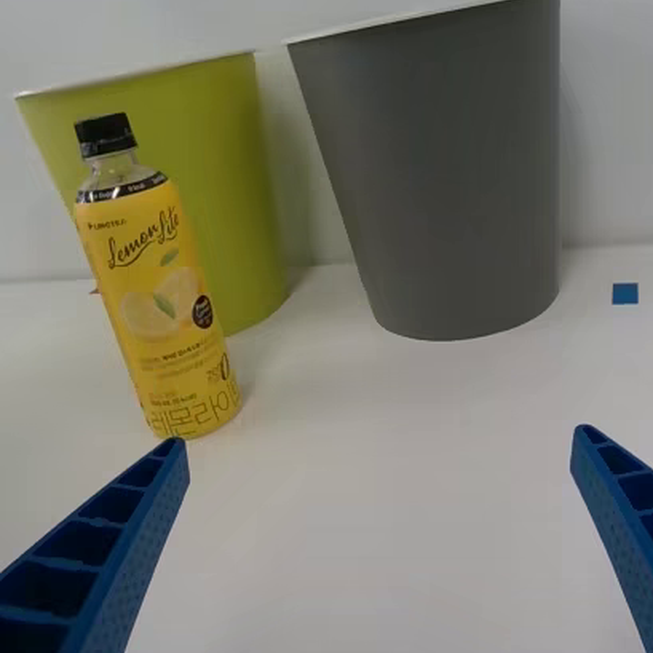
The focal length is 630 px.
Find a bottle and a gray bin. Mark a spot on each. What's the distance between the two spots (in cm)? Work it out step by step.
Bottle: pixel (142, 254), depth ≈ 36.0 cm
Gray bin: pixel (443, 165), depth ≈ 41.5 cm
Gap across the image ≈ 18.8 cm
Depth gap = 41.5 - 36.0 = 5.5 cm
Distance = √(gap across the image² + depth gap²) = √(18.8² + 5.5²) = 19.6 cm
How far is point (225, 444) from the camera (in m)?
0.40
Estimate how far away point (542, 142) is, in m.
0.44
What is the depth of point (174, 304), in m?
0.38
